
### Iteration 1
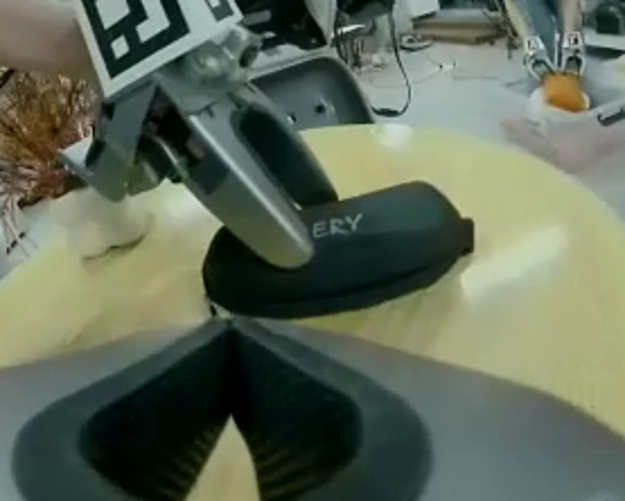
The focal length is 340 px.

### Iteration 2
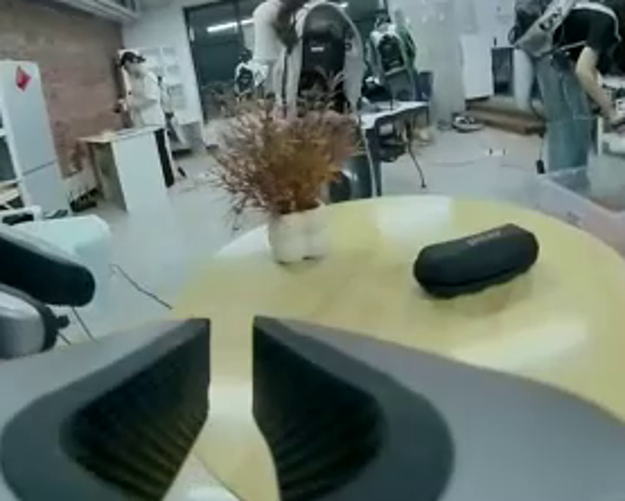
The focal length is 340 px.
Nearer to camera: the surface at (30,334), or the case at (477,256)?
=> surface at (30,334)
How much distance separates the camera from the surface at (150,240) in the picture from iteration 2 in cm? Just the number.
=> 239.8
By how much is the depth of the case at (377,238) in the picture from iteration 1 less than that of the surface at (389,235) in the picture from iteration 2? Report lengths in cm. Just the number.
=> 36.9
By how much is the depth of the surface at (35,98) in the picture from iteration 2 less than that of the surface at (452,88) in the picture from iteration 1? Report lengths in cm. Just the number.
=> 64.4
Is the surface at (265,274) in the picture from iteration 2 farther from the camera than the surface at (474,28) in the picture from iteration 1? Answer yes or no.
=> no
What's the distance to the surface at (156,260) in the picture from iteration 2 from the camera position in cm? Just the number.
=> 211.7
